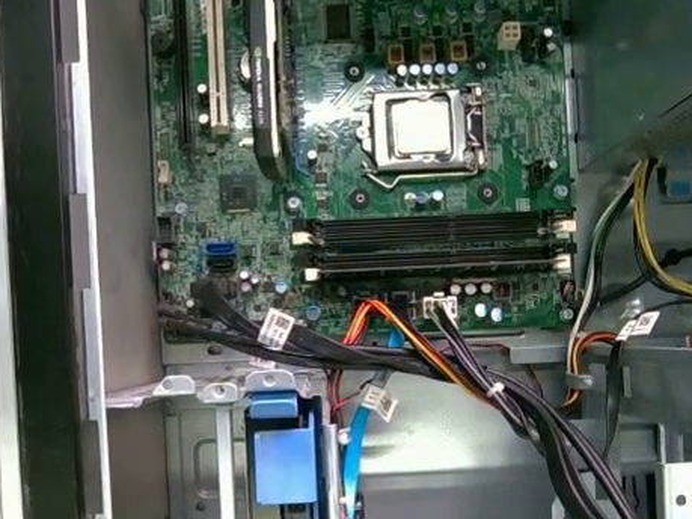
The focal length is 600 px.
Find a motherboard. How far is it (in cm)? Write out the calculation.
Location: (364, 142)
Edge pixels: (156, 158), (567, 149)
Size in pixels = √((567 - 156)² + (158 - 149)²) = 411 px
Physical size ≈ 24.2 cm
Depth = focal length · physical size / size in pixels = 600 · 24.2 / 411 = 35.3 cm
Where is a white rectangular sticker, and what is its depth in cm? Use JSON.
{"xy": [276, 329], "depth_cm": 28.0}
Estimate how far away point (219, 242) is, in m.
0.342
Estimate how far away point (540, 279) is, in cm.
35.2
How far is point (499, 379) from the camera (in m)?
0.301
